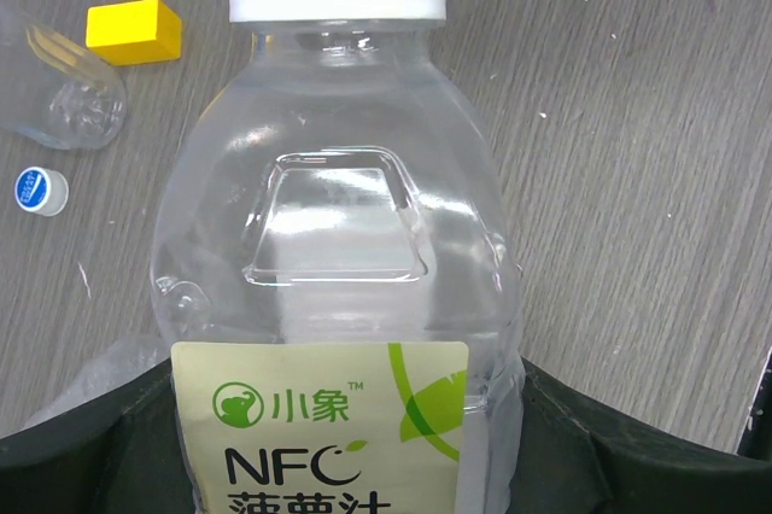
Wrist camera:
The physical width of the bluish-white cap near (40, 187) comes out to 0.03 m.
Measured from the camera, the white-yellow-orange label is 0.09 m away.
